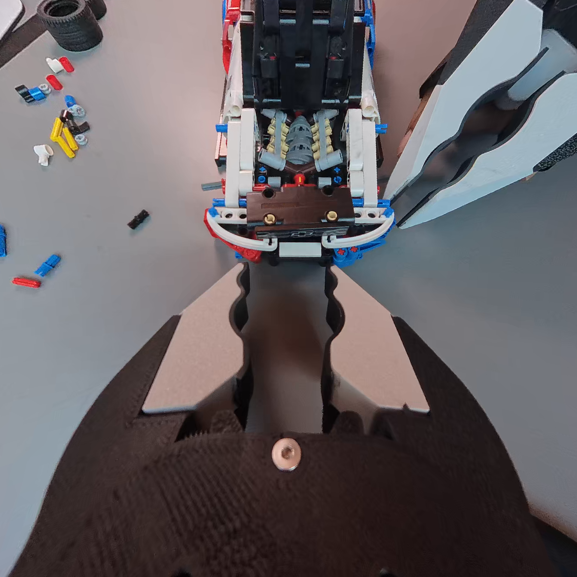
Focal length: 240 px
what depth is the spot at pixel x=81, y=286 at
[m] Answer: 0.158 m.
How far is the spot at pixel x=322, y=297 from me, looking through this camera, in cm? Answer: Close to 15.8 cm.
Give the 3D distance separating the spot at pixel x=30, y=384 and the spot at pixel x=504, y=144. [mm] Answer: I'd say 287 mm.
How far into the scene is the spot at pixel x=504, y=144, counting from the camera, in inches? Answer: 4.8 in.
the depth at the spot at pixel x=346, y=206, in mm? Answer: 127 mm, roughly.
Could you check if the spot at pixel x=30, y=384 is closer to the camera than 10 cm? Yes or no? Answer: No.
